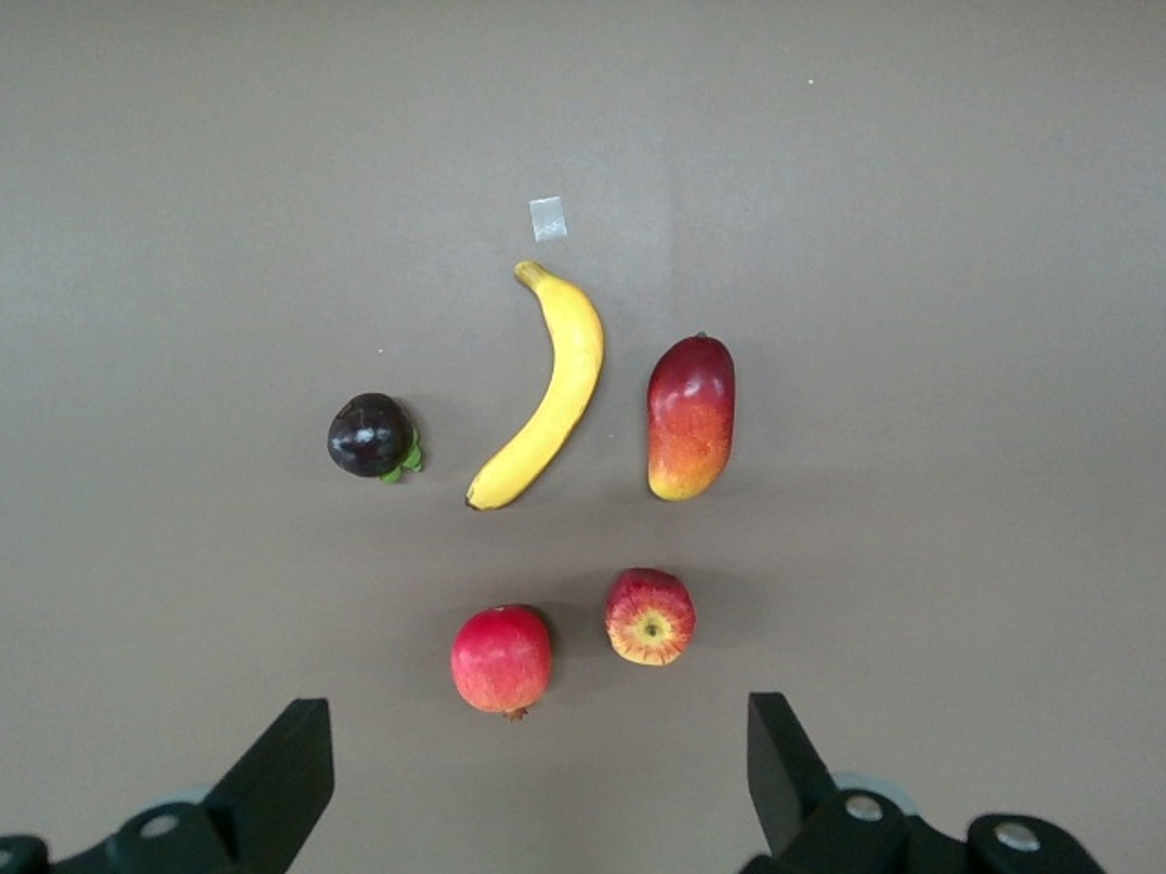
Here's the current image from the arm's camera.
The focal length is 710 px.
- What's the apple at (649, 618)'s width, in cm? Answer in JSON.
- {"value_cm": 6.5}
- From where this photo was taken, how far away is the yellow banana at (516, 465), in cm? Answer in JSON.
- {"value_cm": 52.2}
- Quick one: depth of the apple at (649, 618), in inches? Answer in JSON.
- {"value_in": 20.2}
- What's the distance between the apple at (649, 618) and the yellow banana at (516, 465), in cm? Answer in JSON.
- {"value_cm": 14.8}
